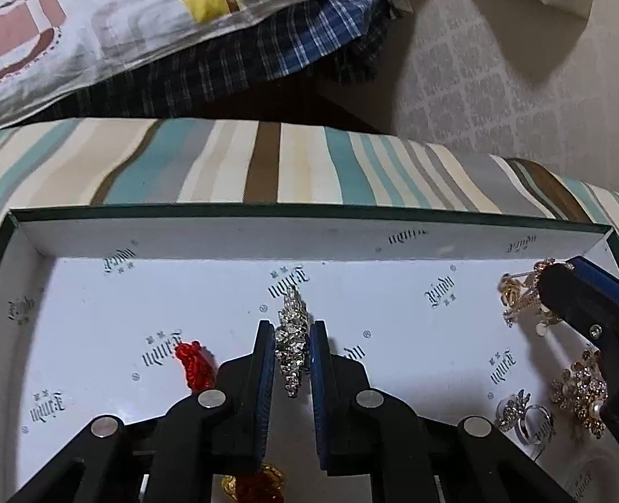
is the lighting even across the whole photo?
no, the top right is dimmer

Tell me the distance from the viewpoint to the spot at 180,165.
Approximately 7 in.

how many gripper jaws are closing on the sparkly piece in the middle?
two

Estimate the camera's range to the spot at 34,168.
Approximately 7 in.

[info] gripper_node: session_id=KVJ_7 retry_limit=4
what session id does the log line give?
the session id is KVJ_7.

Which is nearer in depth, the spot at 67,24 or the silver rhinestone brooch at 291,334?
The silver rhinestone brooch.

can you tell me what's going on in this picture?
a black gripper is holding a sparkly silver piece over a white box with printed lettering, with other jewelry-like items around it and striped fabric behind.

